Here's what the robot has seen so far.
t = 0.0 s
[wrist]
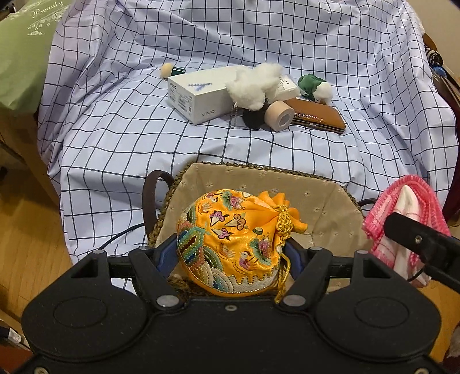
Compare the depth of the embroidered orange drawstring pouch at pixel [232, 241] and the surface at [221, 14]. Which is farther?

surface at [221, 14]

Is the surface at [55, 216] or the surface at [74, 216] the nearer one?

surface at [74, 216]

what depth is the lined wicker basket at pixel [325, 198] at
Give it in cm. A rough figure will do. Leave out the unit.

29

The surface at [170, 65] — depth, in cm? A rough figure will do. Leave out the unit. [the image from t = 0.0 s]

41

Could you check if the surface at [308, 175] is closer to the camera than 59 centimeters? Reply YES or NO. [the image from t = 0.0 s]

YES

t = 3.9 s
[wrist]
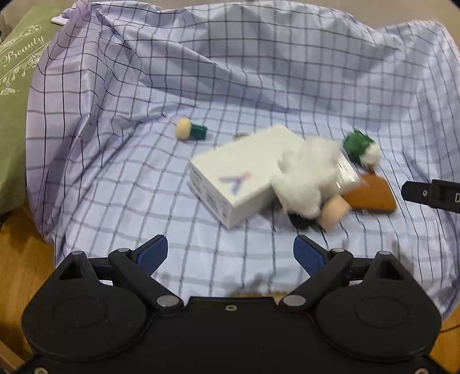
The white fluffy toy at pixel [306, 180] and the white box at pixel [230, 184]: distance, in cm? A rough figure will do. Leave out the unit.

9

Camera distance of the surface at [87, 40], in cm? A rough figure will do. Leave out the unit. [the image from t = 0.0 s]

29

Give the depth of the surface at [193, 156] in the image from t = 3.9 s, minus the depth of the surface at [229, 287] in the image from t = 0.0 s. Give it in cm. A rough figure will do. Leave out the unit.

24

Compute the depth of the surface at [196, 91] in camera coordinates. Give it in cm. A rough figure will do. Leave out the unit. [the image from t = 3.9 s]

42

